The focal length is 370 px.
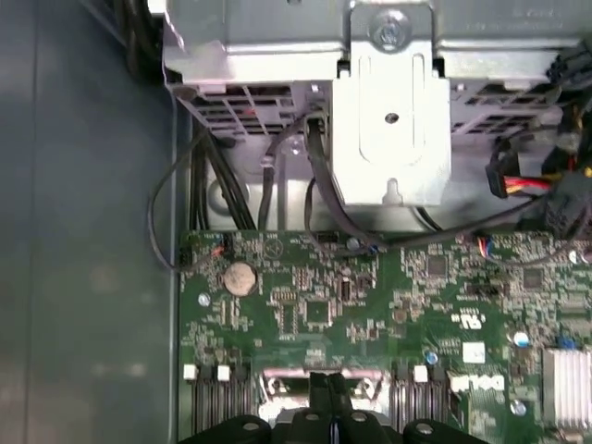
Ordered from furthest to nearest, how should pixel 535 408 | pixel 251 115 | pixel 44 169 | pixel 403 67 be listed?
pixel 535 408 > pixel 251 115 > pixel 403 67 > pixel 44 169

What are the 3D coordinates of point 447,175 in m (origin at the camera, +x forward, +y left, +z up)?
(0.148, -0.061, 0.021)

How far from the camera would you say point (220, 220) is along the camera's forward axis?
25.1 centimetres

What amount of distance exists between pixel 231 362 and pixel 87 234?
0.414 feet

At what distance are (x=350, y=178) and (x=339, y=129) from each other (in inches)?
0.83

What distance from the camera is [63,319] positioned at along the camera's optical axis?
0.130m

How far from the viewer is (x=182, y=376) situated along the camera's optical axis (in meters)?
0.229

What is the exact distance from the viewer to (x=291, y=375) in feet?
0.750

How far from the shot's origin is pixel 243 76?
15.5 cm

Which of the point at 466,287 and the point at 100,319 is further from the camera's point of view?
the point at 466,287

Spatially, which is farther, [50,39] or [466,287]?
[466,287]

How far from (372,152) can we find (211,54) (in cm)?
8.0

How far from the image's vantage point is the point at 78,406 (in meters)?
0.138

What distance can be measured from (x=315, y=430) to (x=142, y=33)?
16.1 cm

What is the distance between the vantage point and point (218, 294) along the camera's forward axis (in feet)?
0.763

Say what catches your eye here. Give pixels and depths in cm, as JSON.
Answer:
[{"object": "silver bracket", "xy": [388, 129], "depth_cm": 14.9}]

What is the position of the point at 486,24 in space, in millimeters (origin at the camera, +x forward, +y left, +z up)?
(147, -77, 82)

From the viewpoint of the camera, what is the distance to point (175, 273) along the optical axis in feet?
0.755
